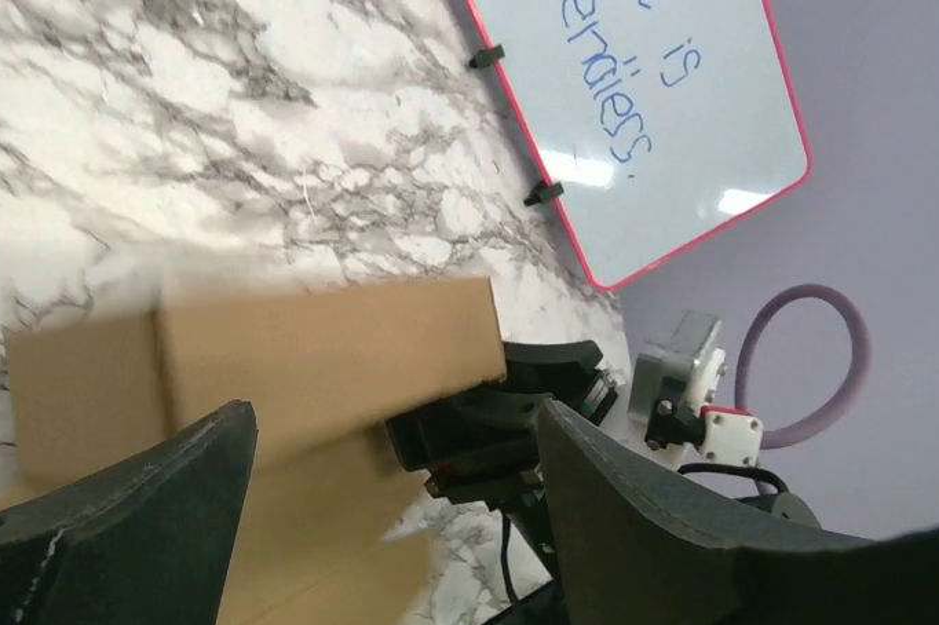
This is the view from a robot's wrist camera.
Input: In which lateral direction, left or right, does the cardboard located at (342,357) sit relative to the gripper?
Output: left
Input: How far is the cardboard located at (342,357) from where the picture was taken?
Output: 211 millimeters
